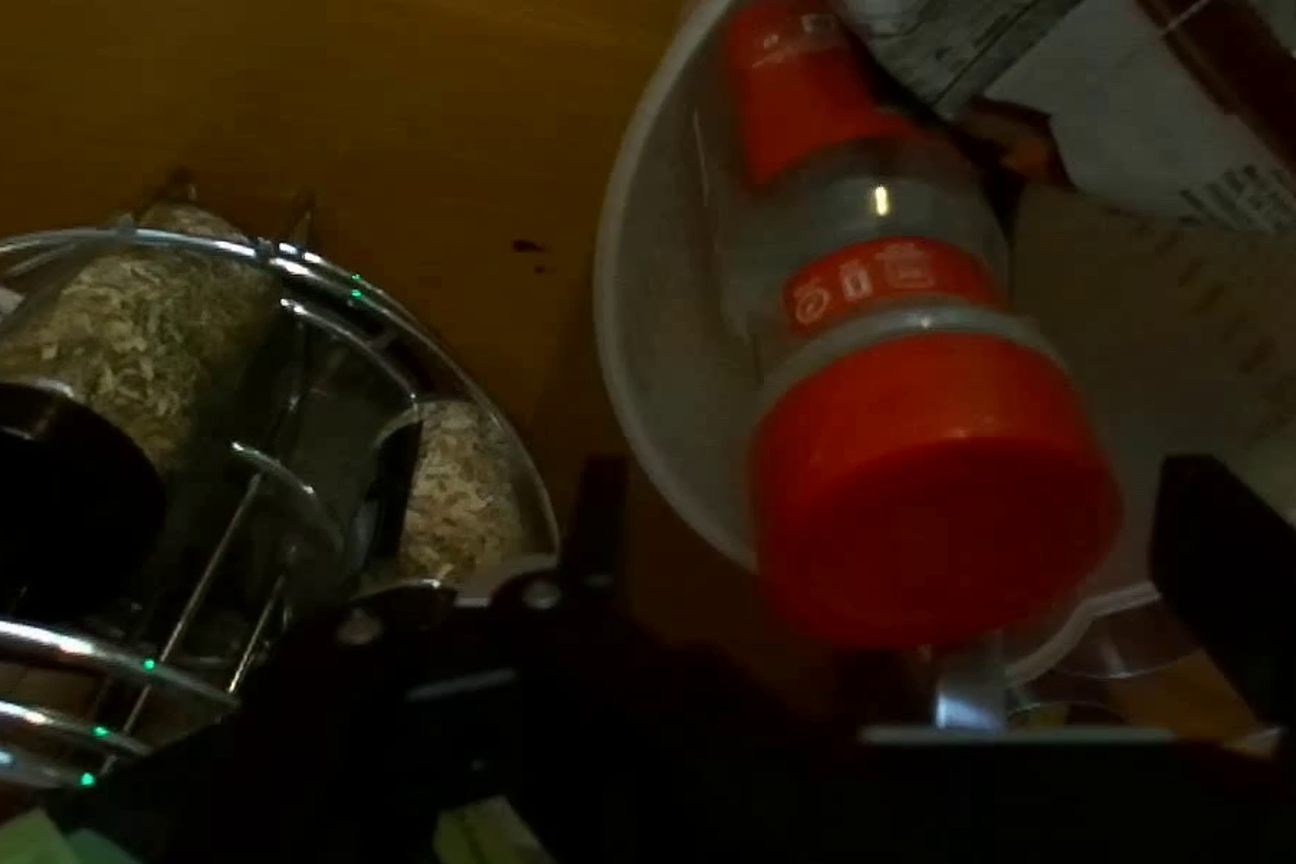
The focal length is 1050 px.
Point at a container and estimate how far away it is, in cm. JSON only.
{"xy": [928, 480], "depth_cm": 14.0}
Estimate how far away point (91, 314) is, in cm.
20.1
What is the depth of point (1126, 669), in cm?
30.9
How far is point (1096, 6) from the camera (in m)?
0.172
